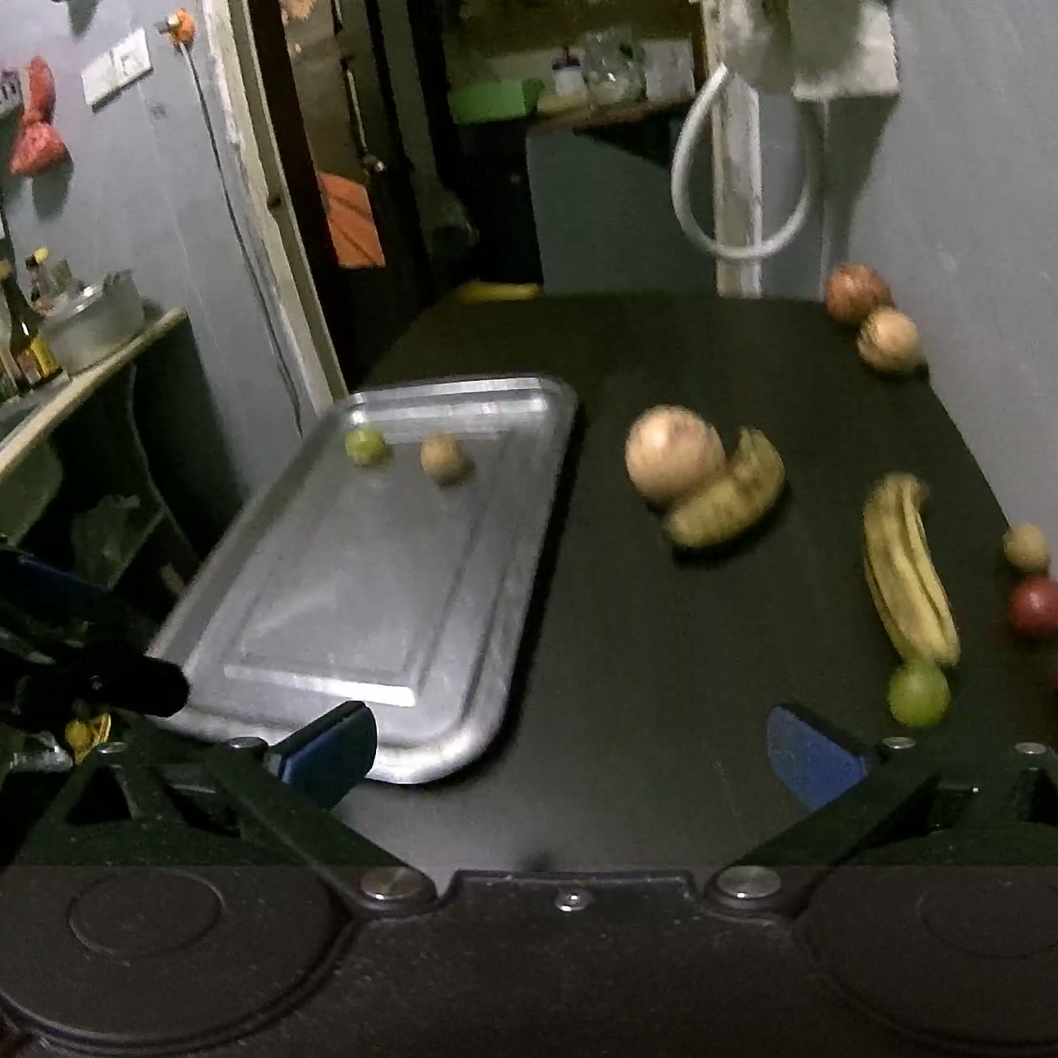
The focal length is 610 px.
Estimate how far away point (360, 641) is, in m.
0.288
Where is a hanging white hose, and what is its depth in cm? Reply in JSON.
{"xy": [745, 252], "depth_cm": 66.2}
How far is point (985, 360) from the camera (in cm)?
31.7
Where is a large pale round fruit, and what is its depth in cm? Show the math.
Location: (675, 455)
Edges: (628, 475), (713, 427)
Size in pixels = sqrt((713 - 628)**2 + (475 - 427)**2) = 98 px
True size ~ 5.1 cm
Depth = focal length * true size / size in pixels = 610 * 5.1 / 98 = 31.7 cm
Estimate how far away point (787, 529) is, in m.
0.312
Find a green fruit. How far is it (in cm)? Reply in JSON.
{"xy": [919, 692], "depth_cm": 20.7}
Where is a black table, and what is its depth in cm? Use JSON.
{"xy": [688, 651], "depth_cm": 26.4}
